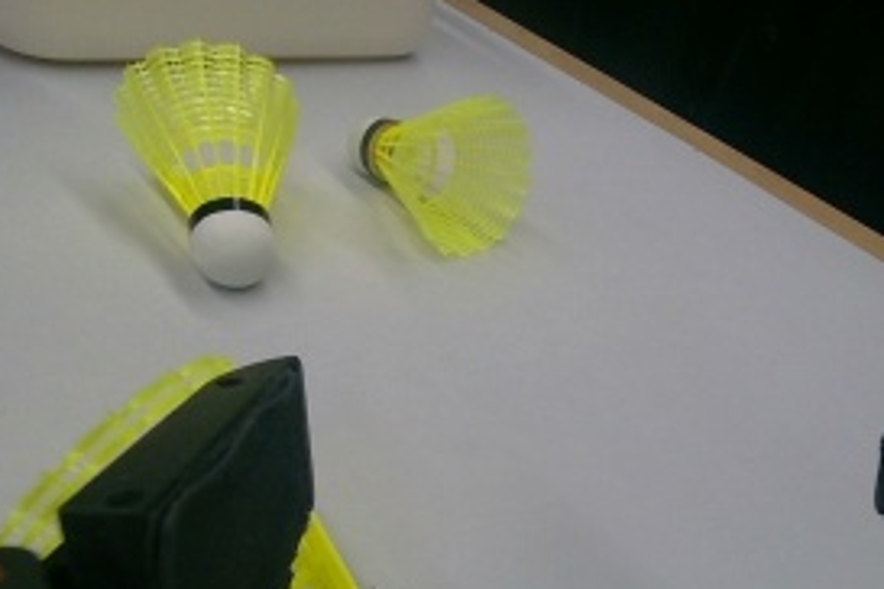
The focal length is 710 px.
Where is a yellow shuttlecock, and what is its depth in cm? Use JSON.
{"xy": [202, 95], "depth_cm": 24.1}
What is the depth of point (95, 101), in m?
0.307
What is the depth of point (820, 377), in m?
0.304
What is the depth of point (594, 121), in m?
0.458
